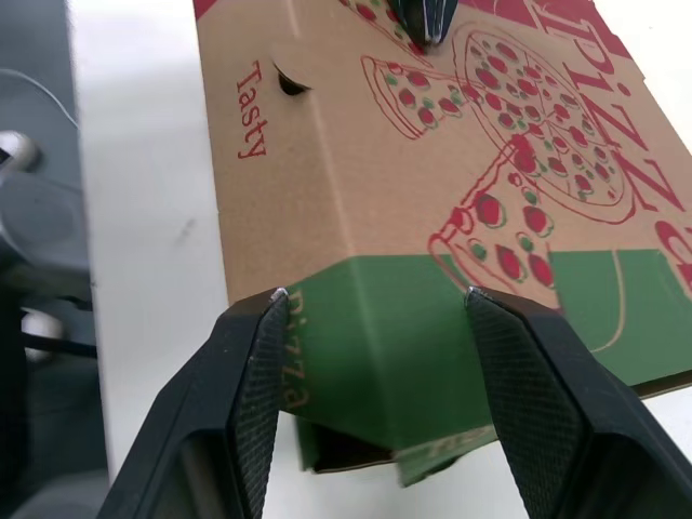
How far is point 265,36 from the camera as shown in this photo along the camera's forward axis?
13.9 centimetres

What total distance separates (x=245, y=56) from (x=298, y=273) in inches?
3.27

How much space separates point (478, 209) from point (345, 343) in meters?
0.064

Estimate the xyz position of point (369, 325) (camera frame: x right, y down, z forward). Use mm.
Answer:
(5, 15, 95)

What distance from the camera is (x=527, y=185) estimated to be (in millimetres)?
147

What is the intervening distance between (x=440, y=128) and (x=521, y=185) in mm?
35

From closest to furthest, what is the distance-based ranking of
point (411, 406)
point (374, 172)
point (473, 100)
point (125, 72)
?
point (411, 406), point (374, 172), point (473, 100), point (125, 72)

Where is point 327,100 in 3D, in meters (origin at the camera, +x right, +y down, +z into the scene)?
(-0.006, -0.047, 0.123)

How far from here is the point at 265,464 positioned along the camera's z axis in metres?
0.079

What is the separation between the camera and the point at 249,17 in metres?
0.146

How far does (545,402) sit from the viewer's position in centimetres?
6.7

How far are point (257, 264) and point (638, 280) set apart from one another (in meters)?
0.132

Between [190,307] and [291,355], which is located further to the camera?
[190,307]

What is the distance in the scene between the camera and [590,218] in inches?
6.08

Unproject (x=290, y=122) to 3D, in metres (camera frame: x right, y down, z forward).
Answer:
(-0.016, -0.040, 0.123)

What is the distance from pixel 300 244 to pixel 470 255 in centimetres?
4.8

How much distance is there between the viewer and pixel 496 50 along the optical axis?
18.2 cm

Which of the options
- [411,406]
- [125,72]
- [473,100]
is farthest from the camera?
[125,72]

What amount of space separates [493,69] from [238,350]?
16.0 cm

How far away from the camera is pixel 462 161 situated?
137mm

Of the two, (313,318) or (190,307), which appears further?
(190,307)

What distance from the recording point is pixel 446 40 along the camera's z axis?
6.61 inches

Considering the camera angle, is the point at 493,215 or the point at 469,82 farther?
the point at 469,82
